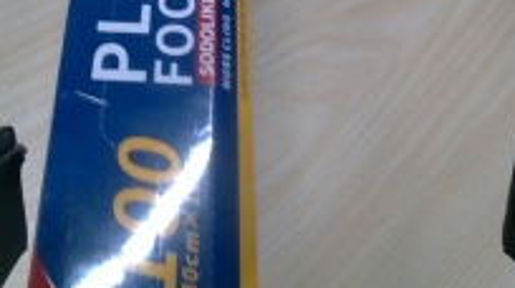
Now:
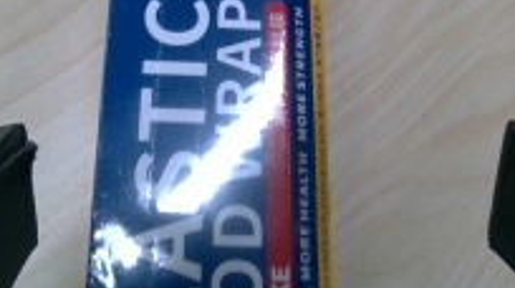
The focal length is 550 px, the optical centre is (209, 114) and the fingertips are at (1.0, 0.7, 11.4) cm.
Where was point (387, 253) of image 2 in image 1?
[309, 86]
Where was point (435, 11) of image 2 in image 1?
out of view
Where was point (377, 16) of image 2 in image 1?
out of view
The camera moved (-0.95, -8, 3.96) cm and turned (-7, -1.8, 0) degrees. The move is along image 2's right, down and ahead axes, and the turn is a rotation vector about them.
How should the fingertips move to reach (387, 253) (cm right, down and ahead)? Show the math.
Match in image 1: (309, 86)
Lens distortion: small
With the camera's turn undone = (309, 86) rotated by (7, 1.8, 0) degrees = (329, 17)
Shift in y = 17 - 253 = -236 px
Pixels from centre = 17 - 114 = -97 px
Depth = (focal length × move down - pixels from centre × move ahead) / shift = (550 × (-8) - (-97) × 3.96) / (-236) = (-4400 - (-384.12)) / (-236) = -4015.88 / (-236) = 17.0 cm
Right of the camera = (x - centre x) × depth / focal length = (387 - 209) × 17.0 / 550 = 5.5 cm
Down from the camera = (y - centre y) × depth / focal length = (253 - 114) × 17.0 / 550 = 4.3 cm
From the fingertips = (right, down, depth) - fingertips = (5.5, 4.3, 17.0) - (1.0, 0.7, 11.4) = (4.5, 3.6, 5.6) cm
Between the fingers? no
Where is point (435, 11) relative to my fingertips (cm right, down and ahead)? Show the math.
Match in image 1: out of view, so can't triangulate
Estimated depth ≈ 19.8 cm
Right of the camera = (x - centre x) × depth / focal length = (435 - 209) × 19.8 / 550 = 8.1 cm
Down from the camera = (y - centre y) × depth / focal length = (11 - 114) × 19.8 / 550 = -3.7 cm
From the fingertips = (right, down, depth) - fingertips = (8.1, -3.7, 19.8) - (1.0, 0.7, 11.4) = (7.1, -4.4, 8.4) cm
Between the fingers? no
